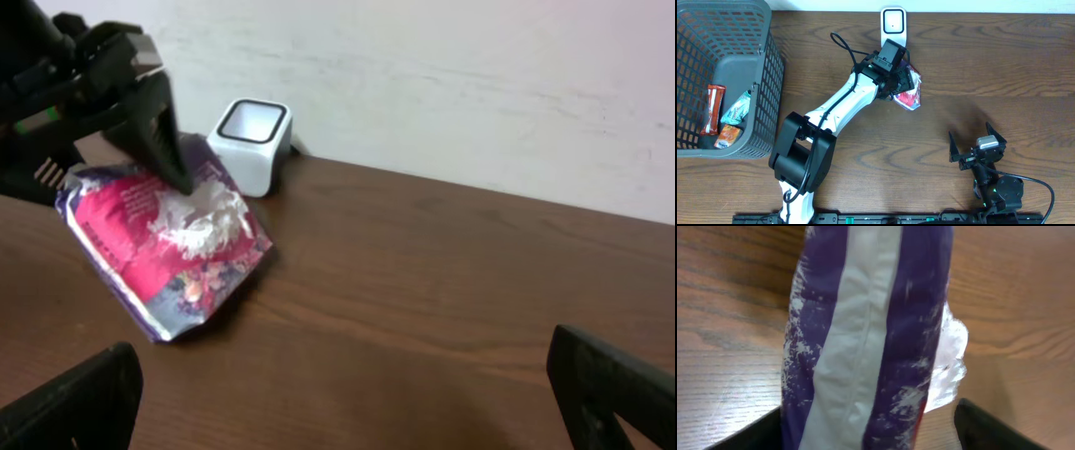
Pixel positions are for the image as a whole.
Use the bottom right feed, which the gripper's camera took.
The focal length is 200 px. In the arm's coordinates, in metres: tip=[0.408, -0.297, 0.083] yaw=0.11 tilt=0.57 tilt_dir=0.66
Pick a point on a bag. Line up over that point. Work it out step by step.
Bag: pixel (870, 332)
Where the gripper would land: (826, 362)
Offset right in the image ≈ -0.012 m (measured in the arm's xy plane; from this camera angle, the point appears right of the landing spot)
Offset up in the image ≈ 0.040 m
Image right, in the arm's axes = (cos(yaw), sin(yaw)) = (cos(0.11), sin(0.11)) = (0.994, 0.110)
Image up, in the arm's axes = (-sin(yaw), cos(yaw)) = (-0.110, 0.994)
Move = offset right × image right + offset up × image up = -0.012 × (0.994, 0.110) + 0.040 × (-0.110, 0.994) = (-0.016, 0.038) m
Target = tip + move = (0.408, -0.297) + (-0.016, 0.038) = (0.392, -0.259) m
Distance to move = √((-0.016)² + 0.038²) = 0.041 m
Lined up already (within 0.02 m)? 0.041 ≥ 0.02, so no
